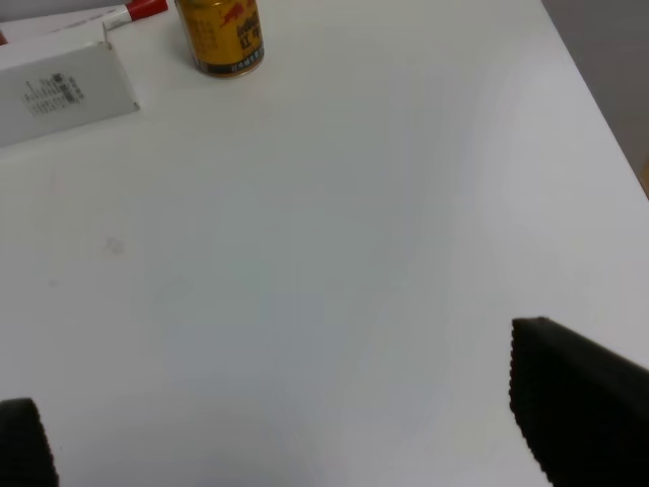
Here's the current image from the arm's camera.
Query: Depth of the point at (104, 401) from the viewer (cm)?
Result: 37.6
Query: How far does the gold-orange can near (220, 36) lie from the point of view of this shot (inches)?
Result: 20.9
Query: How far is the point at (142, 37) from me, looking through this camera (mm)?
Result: 612
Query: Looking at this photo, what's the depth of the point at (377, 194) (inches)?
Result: 18.3
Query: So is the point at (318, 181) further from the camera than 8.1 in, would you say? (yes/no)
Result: yes
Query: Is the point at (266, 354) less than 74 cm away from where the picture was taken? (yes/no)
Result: yes
